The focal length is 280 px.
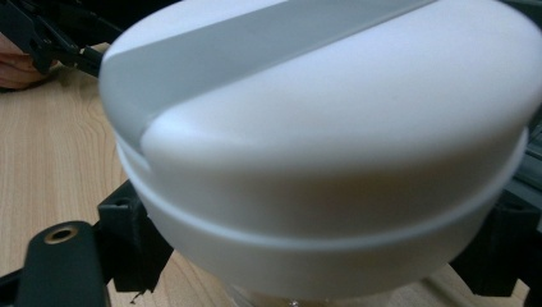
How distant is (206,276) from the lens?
0.14 metres

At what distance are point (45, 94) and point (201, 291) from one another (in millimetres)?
290

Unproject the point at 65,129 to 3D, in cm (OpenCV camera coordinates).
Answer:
(-17.8, -2.0, 24.0)

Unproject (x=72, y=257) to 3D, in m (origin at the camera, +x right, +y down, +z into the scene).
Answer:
(-0.039, 0.020, 0.054)

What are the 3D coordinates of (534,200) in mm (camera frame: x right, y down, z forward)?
(123, 22, 128)

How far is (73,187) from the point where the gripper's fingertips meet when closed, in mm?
163

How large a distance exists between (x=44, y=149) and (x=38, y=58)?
0.271 ft

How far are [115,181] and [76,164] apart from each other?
0.144 ft

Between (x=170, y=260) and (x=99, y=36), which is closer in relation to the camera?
(x=170, y=260)

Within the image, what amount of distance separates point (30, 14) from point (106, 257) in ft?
0.94

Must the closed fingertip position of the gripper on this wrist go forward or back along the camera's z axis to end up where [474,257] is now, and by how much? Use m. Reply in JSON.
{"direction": "back", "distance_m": 0.044}

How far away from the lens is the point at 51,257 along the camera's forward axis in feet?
0.18

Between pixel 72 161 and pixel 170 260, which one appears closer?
pixel 170 260

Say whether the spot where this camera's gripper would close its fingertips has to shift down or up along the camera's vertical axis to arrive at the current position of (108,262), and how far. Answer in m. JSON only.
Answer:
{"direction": "down", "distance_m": 0.020}

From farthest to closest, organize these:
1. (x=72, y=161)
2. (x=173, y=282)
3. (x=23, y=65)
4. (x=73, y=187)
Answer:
(x=23, y=65) > (x=72, y=161) > (x=73, y=187) > (x=173, y=282)

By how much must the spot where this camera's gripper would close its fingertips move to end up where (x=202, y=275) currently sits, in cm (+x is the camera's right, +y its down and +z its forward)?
(-4.2, 5.4, 2.4)

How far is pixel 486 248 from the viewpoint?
6.5 centimetres

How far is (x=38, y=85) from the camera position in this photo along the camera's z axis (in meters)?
0.31

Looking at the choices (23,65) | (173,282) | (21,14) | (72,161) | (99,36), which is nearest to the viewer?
(173,282)

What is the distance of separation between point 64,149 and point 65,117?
0.05 m

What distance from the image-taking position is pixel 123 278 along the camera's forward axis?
6.7cm

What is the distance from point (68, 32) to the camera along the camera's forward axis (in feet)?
1.00

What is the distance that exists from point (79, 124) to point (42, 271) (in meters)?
0.23

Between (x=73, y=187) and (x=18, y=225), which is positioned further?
(x=73, y=187)

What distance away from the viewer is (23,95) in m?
0.29

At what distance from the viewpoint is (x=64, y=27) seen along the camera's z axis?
300mm

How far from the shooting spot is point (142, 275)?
0.221 ft
